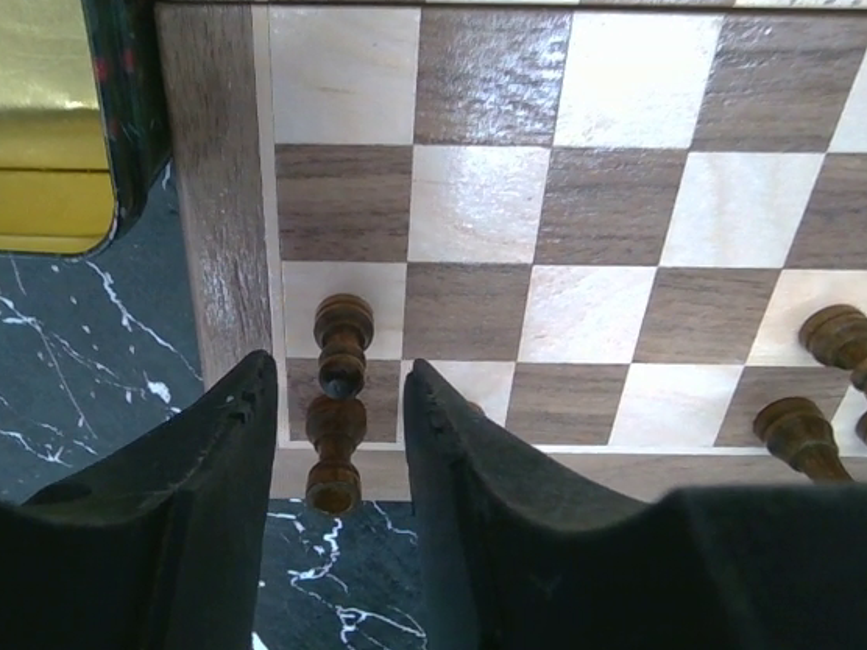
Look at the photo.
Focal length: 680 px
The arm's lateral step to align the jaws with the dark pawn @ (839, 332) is 122 mm right.
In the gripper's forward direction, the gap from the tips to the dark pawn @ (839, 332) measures 14 mm.
